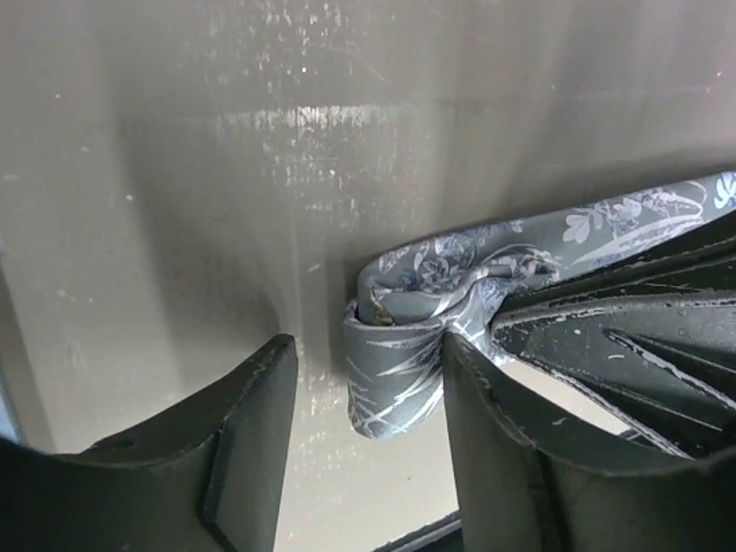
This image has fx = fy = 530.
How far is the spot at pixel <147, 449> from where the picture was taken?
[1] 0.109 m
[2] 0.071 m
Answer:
[2] 0.071 m
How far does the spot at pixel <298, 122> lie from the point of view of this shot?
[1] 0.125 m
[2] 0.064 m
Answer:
[1] 0.125 m
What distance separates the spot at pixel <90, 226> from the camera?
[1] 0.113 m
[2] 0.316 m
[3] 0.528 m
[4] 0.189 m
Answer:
[1] 0.113 m
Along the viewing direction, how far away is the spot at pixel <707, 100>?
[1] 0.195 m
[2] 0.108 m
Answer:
[1] 0.195 m
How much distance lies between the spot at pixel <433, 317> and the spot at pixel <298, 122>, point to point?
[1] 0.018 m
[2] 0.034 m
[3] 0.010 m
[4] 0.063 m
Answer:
[4] 0.063 m
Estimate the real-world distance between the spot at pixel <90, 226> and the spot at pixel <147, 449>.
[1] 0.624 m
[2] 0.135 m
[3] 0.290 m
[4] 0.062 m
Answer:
[4] 0.062 m
